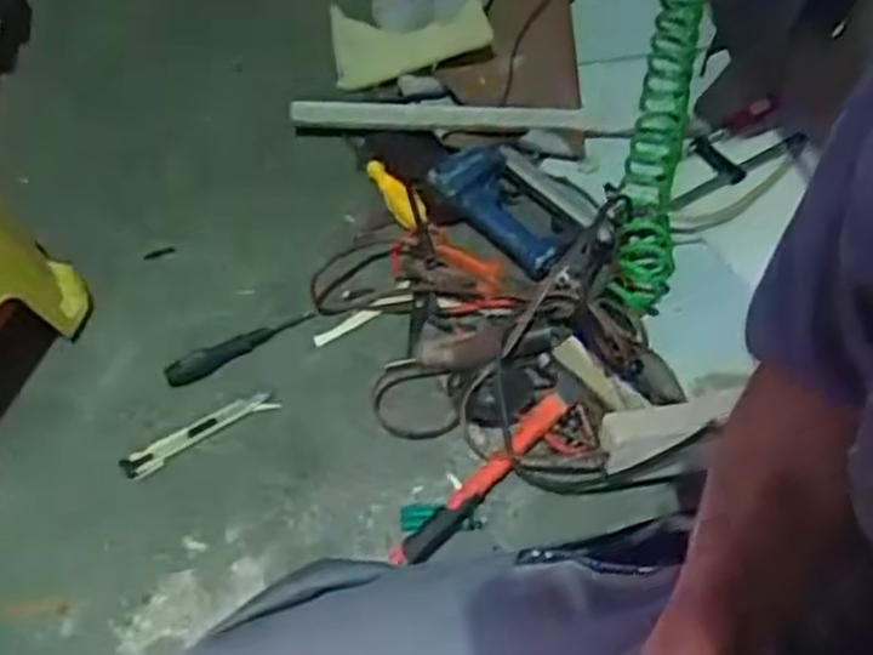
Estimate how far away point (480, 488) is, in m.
0.803
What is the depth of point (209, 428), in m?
0.848
